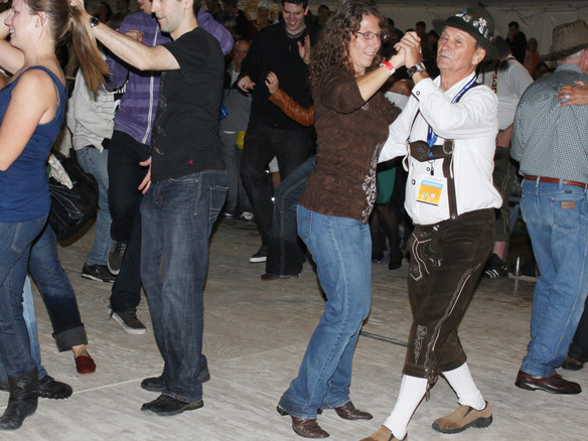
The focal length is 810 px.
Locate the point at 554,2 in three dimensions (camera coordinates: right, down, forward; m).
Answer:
(4.38, -3.67, 13.74)

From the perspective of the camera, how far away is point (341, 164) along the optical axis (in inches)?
148

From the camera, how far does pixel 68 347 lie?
4.52 metres

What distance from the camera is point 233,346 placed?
5.16m

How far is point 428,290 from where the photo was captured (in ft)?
12.2

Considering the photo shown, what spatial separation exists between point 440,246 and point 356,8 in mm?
1160

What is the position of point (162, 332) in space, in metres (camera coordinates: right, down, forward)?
(-0.67, 0.57, 4.08)

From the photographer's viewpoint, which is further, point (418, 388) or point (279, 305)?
point (279, 305)

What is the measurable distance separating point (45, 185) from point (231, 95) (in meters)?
6.40

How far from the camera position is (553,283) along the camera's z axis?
4.78 metres

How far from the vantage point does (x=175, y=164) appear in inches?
153

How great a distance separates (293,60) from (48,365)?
12.5 feet

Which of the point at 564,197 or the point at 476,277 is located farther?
the point at 564,197

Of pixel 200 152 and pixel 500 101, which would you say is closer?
pixel 200 152

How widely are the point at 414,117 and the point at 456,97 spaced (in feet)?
0.74

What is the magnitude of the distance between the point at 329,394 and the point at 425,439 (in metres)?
0.52

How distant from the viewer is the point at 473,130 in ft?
11.8

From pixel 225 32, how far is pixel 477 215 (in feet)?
7.51

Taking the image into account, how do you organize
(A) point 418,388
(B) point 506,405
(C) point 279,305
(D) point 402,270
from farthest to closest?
(D) point 402,270 > (C) point 279,305 > (B) point 506,405 > (A) point 418,388

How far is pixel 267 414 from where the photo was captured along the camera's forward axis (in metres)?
4.10

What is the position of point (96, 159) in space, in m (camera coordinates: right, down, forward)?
(-1.58, -0.49, 6.39)

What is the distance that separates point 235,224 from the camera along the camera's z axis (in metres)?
9.80

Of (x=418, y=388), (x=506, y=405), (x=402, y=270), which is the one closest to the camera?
(x=418, y=388)
